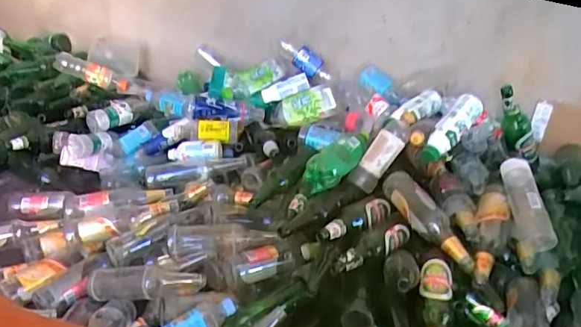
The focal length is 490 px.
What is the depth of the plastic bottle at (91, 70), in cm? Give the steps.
Edges: (54, 58), (128, 87)
Actual span ≈ 24.6 cm
Apparent span = √((128 − 54)² + (87 − 58)²) = 79 px
Distance = focal length × actual span ÷ apparent span = 490 × 24.6 ÷ 79 = 152.6 cm
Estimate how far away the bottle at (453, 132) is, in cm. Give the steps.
Edges: (477, 97), (421, 163)
Actual span ≈ 20.9 cm
Apparent span = √((477 − 421)² + (163 − 97)²) = 87 px
Distance = focal length × actual span ÷ apparent span = 490 × 20.9 ÷ 87 = 117.7 cm
